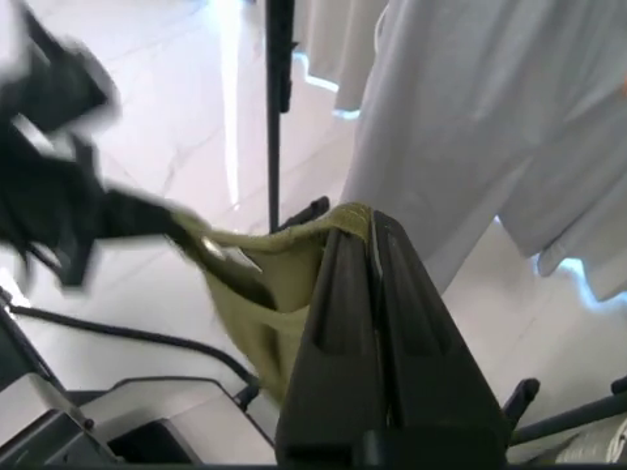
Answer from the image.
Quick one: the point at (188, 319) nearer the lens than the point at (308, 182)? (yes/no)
yes
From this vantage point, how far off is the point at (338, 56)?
approximately 143 cm
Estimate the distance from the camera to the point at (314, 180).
approximately 131 cm
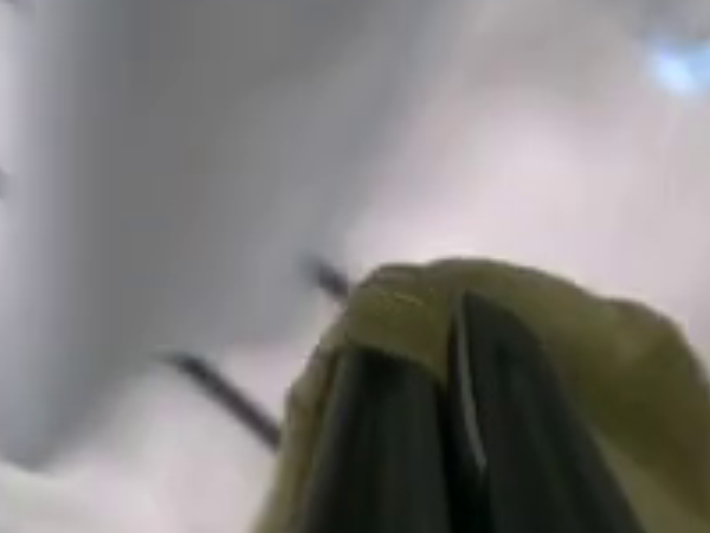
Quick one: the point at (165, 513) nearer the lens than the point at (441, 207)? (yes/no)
yes
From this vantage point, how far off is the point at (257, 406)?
approximately 96 cm
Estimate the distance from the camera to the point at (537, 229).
approximately 110 cm
